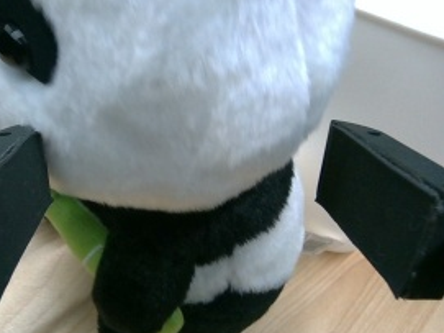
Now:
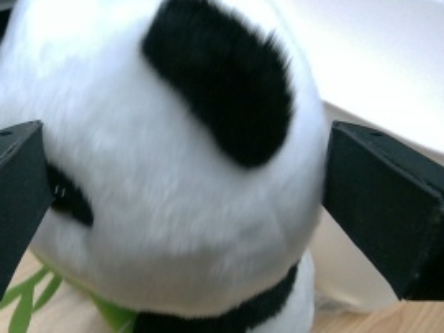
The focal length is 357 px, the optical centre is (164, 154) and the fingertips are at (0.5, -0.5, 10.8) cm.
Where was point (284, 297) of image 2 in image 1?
[277, 211]
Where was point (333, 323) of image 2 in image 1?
[313, 264]
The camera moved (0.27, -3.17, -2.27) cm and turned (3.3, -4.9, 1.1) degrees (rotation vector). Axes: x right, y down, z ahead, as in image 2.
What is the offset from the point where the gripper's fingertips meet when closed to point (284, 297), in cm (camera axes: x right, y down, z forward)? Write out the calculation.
Match in image 1: (277, 211)
Lens distortion: small
Corrected for the turn = (277, 211) rotated by (-3.3, 4.9, -1.1) degrees = (314, 232)
Parallax in y = 232 - 297 = -65 px
Pixels from centre = 232 - 154 = 78 px
Depth = (focal length * move down - pixels from centre * move ahead) / parallax = (357 * (-3.17) - 78 * (-2.27)) / (-65) = (-1131.69 - (-177.06)) / (-65) = -954.63 / (-65) = 14.7 cm
Right of the camera = (x - centre x) * depth / focal length = (284 - 164) * 14.7 / 357 = 4.9 cm
Down from the camera = (y - centre y) * depth / focal length = (297 - 154) * 14.7 / 357 = 5.9 cm
From the fingertips = (right, down, depth) - fingertips = (4.9, 5.9, 14.7) - (0.5, -0.5, 10.8) = (4.4, 6.4, 3.9) cm
Would closing now pinch that exact spot? no
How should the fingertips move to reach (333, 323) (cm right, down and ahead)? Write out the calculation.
Match in image 1: (313, 264)
Lens distortion: small
Corrected for the turn = (313, 264) rotated by (-3.3, 4.9, -1.1) degrees = (356, 289)
Parallax in y = 289 - 323 = -34 px
Pixels from centre = 289 - 154 = 135 px
Depth = (focal length * move down - pixels from centre * move ahead) / parallax = (357 * (-3.17) - 135 * (-2.27)) / (-34) = (-1131.69 - (-306.45)) / (-34) = -825.24 / (-34) = 24.3 cm
Right of the camera ~ 11.6 cm
Down from the camera ~ 11.6 cm
From the fingertips = (right, down, depth) - fingertips = (11.6, 11.6, 24.3) - (0.5, -0.5, 10.8) = (11.1, 12.1, 13.5) cm
Would closing now pinch that exact spot? no
